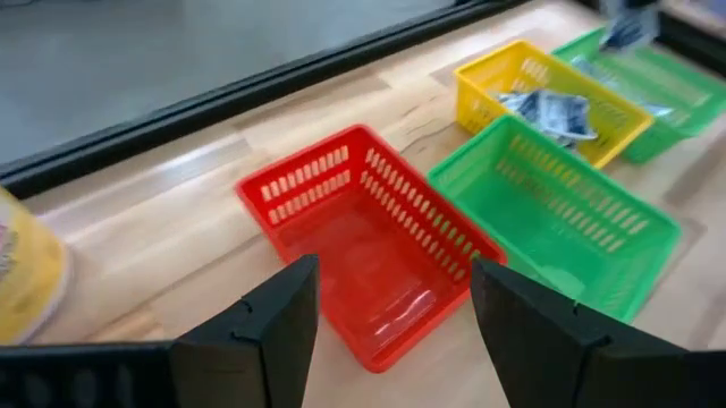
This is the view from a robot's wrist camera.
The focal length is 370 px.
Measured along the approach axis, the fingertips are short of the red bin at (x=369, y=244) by 8 inches.
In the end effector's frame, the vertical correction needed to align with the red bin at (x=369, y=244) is 3 inches down.
